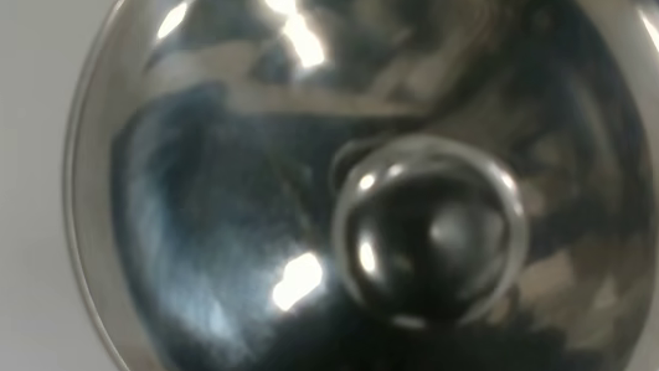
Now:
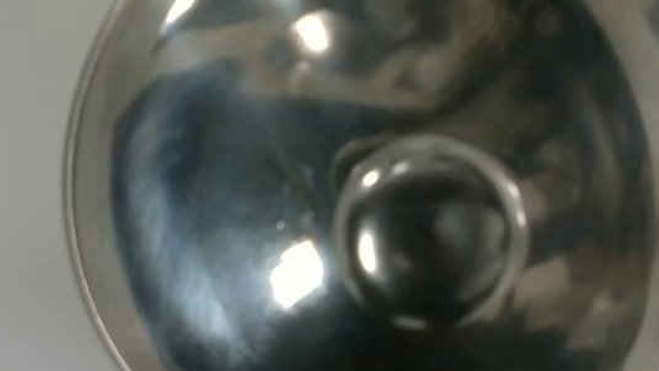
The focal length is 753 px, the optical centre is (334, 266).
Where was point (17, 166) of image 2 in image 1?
[16, 137]
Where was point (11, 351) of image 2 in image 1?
[23, 322]
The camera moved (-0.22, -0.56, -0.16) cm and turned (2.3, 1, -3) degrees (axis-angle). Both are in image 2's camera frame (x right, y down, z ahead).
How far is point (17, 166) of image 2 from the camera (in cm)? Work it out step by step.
In image 1: (16, 137)
Lens distortion: small
With the camera's turn undone = (16, 137) rotated by (-2.3, -1, 3) degrees = (9, 150)
Disparity in y = 150 − 166 = -16 px
Pixels from centre = 150 − 266 = -116 px
Depth = (focal length × move down − pixels from centre × move ahead) / disparity = (753 × (-0.56) − (-116) × (-0.16)) / (-16) = (-421.68 − 18.56) / (-16) = -440.24 / (-16) = 27.5 cm
